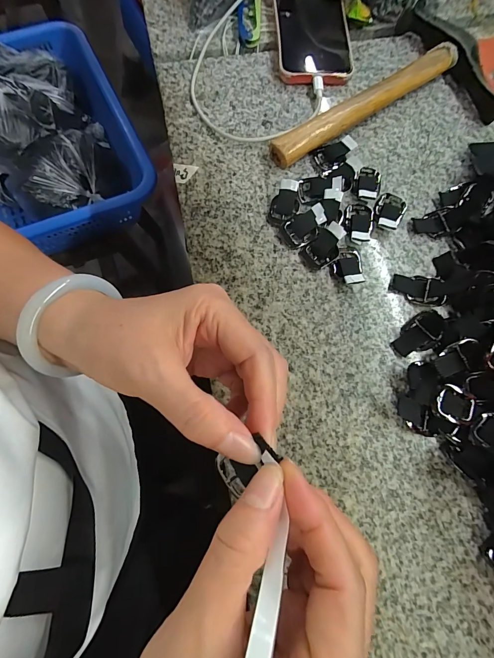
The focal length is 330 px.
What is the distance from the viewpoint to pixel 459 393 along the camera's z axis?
23.5 centimetres

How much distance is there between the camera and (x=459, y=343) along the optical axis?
9.67 inches

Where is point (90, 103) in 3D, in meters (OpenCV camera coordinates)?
(-0.298, -0.432, 0.624)

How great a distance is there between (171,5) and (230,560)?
505 millimetres

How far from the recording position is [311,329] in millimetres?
264

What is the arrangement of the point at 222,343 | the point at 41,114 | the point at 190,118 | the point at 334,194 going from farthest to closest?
the point at 41,114, the point at 190,118, the point at 334,194, the point at 222,343

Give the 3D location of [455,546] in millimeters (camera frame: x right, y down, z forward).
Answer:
(145, 151, 226)

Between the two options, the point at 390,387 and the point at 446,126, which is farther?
the point at 446,126

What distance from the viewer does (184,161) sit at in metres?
0.304

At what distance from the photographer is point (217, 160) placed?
0.997 feet

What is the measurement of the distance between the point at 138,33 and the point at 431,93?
1221mm

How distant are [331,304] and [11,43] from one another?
81.0 centimetres

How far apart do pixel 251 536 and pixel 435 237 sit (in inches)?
11.11

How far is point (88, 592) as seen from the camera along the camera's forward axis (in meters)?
0.217

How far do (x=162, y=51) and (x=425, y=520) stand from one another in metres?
0.488

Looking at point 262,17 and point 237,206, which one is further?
point 262,17

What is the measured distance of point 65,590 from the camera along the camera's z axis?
8.32 inches

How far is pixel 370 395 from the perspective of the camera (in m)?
0.251

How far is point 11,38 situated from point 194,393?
2.810ft

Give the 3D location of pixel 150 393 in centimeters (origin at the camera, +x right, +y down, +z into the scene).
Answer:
(-4.2, 2.8, 14.3)

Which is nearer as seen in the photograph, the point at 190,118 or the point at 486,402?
the point at 486,402

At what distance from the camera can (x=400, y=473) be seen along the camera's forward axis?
238 mm

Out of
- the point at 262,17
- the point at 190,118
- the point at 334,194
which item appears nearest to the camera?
the point at 334,194
